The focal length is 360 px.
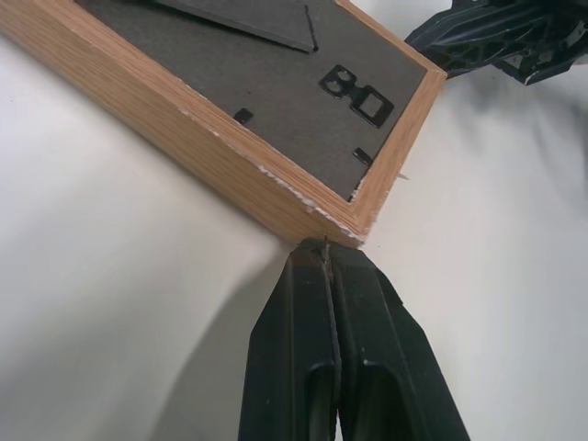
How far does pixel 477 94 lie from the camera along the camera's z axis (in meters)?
0.215

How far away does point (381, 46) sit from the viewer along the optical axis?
0.147 m

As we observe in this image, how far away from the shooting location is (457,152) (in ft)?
0.588

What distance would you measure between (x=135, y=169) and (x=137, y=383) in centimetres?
6.0

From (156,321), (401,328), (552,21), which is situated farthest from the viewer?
(552,21)

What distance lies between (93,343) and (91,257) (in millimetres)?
21

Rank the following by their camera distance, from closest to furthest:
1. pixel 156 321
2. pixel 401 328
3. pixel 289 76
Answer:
pixel 401 328 < pixel 156 321 < pixel 289 76

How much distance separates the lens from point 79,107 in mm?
111

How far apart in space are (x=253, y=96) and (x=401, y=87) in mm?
64

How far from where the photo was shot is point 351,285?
0.240 ft

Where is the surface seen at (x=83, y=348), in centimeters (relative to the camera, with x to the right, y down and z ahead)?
(-4.8, 2.9, 8.2)

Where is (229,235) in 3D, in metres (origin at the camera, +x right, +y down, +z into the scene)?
(-0.019, 0.004, 0.109)

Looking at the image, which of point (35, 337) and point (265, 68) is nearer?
point (35, 337)

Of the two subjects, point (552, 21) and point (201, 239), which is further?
point (552, 21)

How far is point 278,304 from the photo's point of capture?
0.071 metres

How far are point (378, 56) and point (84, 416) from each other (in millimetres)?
148

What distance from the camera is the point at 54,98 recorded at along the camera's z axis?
0.359 feet

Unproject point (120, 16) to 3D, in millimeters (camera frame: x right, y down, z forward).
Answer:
(-48, -57, 100)

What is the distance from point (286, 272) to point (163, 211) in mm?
44

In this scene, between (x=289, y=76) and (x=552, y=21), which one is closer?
(x=289, y=76)

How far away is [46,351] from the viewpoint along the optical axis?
0.261 ft

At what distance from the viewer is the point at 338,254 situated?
89 mm

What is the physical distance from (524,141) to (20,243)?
24.1 centimetres
